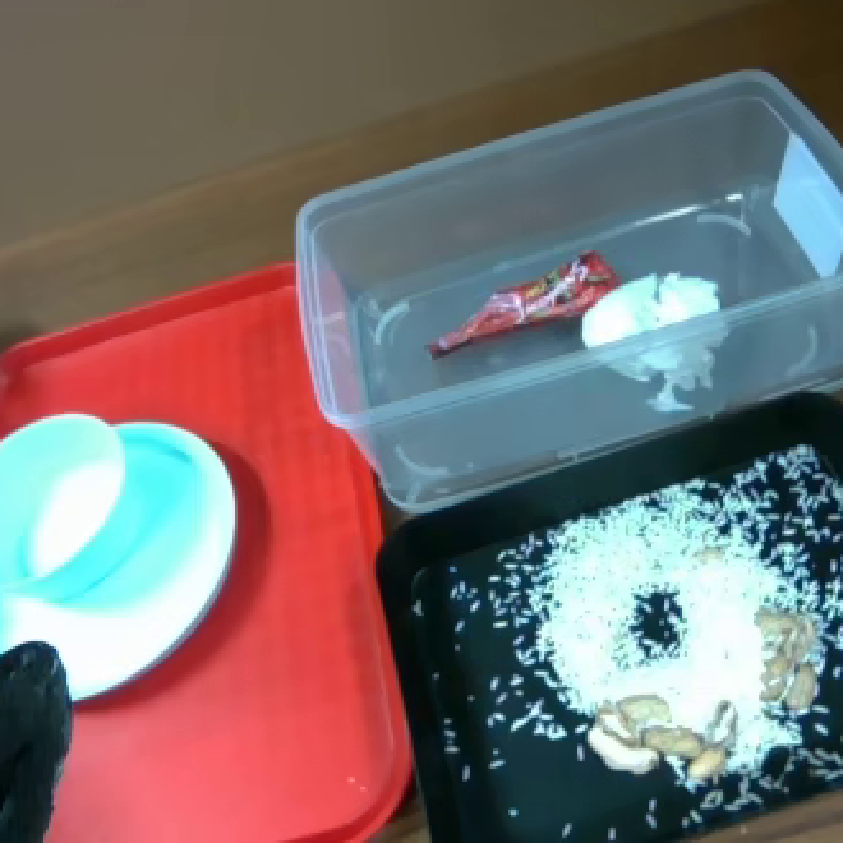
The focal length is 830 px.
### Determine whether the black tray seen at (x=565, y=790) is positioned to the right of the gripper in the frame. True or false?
True

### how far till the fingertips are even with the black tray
~21 cm

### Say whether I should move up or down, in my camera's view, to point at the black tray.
Down

